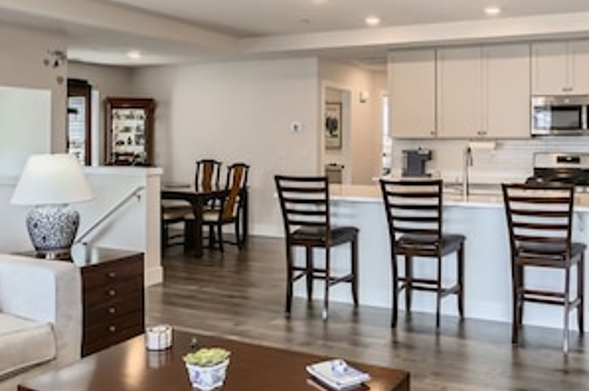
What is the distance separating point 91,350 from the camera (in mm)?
3740

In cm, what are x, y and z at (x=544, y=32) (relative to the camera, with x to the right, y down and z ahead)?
(242, -157, 582)

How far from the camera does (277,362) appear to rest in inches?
105

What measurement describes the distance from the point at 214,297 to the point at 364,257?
4.22 feet

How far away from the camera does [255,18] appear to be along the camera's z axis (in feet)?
20.4

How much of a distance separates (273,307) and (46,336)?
86.5 inches

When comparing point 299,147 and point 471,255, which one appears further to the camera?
point 299,147

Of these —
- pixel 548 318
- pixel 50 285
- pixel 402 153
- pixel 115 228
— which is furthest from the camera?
pixel 402 153

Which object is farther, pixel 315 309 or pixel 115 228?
pixel 115 228

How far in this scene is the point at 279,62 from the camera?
8.32 metres

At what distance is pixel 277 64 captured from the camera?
8.35 meters

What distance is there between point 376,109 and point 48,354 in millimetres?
7487

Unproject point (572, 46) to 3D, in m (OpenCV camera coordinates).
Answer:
(2.83, -1.52, 6.14)

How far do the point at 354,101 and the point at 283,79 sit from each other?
1.35m

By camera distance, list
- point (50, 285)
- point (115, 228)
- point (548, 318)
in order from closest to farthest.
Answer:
1. point (50, 285)
2. point (548, 318)
3. point (115, 228)

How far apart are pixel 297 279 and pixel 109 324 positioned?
1.77m

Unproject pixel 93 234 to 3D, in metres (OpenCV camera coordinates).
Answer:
(-1.86, 0.34, 6.27)

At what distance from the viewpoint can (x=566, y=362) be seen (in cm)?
377

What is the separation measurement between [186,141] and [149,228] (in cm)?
341

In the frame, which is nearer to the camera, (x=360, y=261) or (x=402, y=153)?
(x=360, y=261)

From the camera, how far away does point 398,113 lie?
7.13 metres

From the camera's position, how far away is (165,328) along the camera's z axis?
286cm

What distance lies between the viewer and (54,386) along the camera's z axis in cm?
245
